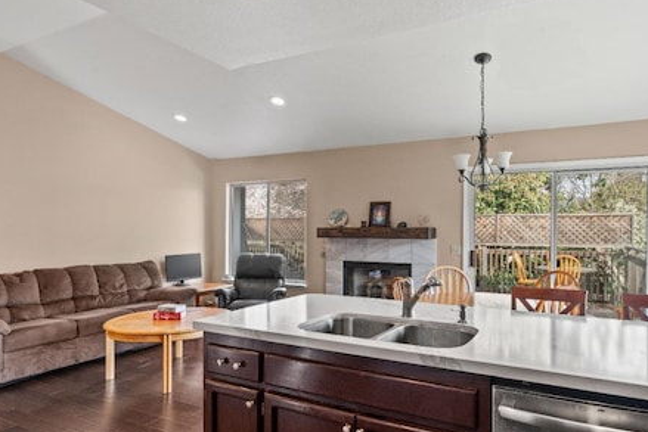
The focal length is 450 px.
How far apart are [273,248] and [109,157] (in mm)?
2567

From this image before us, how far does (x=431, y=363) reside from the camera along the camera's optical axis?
1450 millimetres

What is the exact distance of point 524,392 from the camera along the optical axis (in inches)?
50.8

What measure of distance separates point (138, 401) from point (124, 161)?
3.56 metres

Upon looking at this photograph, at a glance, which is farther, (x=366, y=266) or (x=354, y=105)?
(x=366, y=266)

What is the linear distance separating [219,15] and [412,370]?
79.8 inches

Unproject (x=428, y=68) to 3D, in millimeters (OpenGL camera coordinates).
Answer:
(985, 1365, -4119)

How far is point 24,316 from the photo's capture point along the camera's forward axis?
15.3ft

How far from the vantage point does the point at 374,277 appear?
605cm

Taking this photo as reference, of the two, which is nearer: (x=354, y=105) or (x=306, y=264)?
(x=354, y=105)

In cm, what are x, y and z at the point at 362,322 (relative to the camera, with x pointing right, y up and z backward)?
(20, -53, -220)

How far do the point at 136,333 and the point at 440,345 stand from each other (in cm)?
286

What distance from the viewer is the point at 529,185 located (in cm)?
515

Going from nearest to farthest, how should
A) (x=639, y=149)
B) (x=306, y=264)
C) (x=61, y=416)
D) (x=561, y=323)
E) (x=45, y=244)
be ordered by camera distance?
(x=561, y=323)
(x=61, y=416)
(x=639, y=149)
(x=45, y=244)
(x=306, y=264)

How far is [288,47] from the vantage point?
279 cm

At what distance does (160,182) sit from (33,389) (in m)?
3.35

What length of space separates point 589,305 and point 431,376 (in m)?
4.30

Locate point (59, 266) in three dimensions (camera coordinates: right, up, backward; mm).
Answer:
(-2984, -587, -5424)

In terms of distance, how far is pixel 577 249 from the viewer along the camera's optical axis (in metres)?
4.84

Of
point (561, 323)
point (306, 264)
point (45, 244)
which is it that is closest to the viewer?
point (561, 323)

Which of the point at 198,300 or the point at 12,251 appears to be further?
the point at 198,300

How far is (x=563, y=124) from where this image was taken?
15.7 ft

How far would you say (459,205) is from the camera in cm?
544
